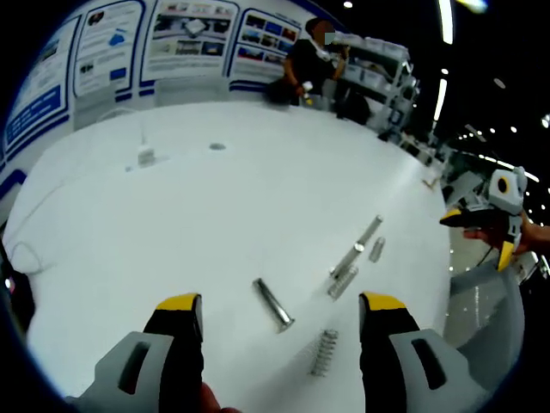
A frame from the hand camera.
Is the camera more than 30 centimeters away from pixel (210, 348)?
No.
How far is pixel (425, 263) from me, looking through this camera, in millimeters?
266 millimeters.
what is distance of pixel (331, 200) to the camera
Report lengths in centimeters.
33.6 centimeters.
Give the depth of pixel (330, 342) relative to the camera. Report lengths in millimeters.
143 millimeters.
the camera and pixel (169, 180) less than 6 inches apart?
No.
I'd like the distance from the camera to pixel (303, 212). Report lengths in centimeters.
29.1 centimeters.
